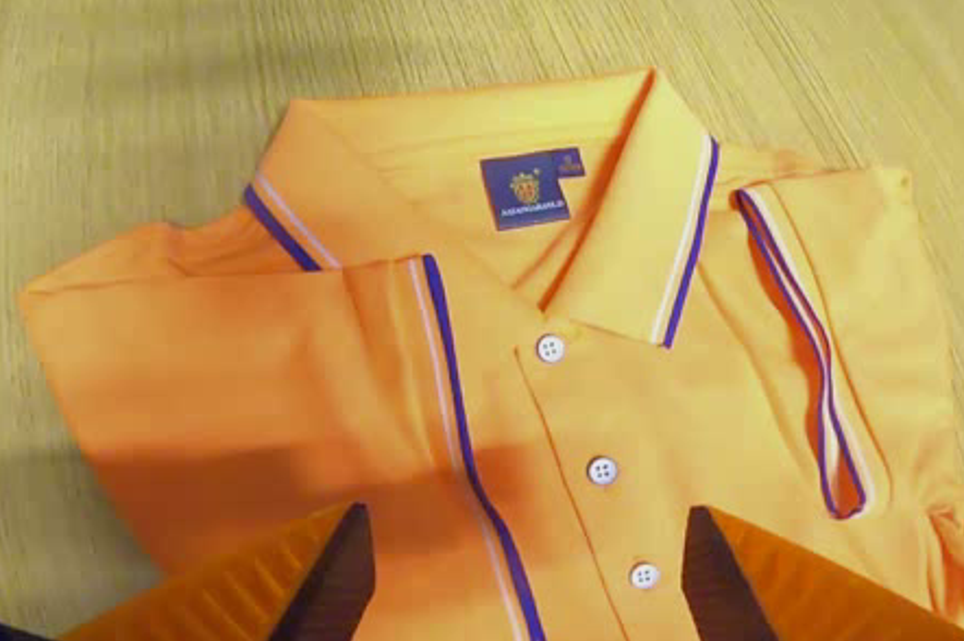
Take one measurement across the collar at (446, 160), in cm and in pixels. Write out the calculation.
Physical span ≈ 16.6 cm
Edge pixels: (282, 124), (706, 219)
Span in pixels = √((706 - 282)² + (219 - 124)²) = 435 px
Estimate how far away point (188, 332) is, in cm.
20.6
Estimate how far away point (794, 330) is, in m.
0.25
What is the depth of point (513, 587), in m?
0.20
